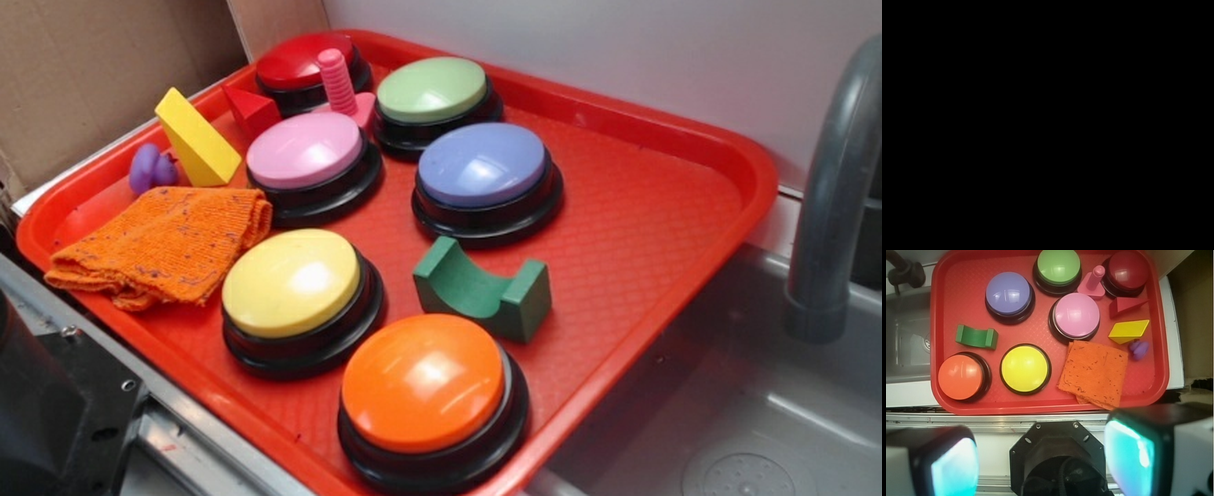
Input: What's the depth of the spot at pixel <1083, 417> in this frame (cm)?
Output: 32.4
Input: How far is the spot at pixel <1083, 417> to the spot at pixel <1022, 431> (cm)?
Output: 12.3
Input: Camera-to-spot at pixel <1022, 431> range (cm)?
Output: 33.1
